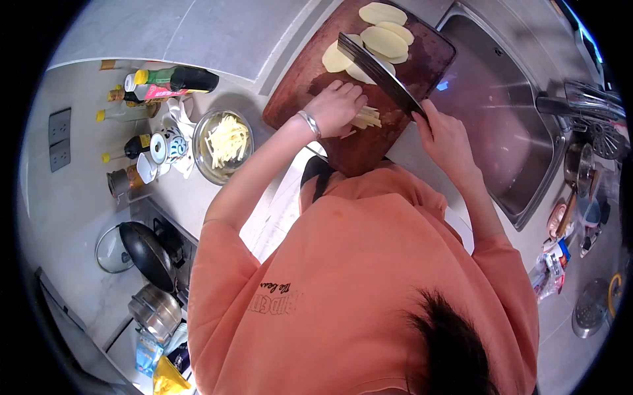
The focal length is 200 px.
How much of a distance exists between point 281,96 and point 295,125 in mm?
150

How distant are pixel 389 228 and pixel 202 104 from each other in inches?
20.90

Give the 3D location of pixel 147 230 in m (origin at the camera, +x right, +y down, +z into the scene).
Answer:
(-0.622, 0.100, 0.491)

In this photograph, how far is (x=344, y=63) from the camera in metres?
0.327

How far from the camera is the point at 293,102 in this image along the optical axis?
376 mm

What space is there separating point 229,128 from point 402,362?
0.521 meters

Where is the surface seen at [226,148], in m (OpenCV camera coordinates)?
(-0.245, -0.131, 0.443)

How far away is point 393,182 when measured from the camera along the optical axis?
36.3 cm

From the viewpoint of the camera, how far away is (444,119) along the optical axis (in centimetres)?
22.3

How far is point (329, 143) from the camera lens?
0.400 m

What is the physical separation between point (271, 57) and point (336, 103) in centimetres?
18.7

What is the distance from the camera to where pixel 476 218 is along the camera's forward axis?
0.819 ft

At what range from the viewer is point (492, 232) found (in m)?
0.239

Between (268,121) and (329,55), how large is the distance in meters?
0.190

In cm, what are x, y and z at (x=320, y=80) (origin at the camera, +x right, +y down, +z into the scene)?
(-1.2, -24.2, 35.1)

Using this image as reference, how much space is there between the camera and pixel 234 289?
214 millimetres

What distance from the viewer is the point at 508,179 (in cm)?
50.9
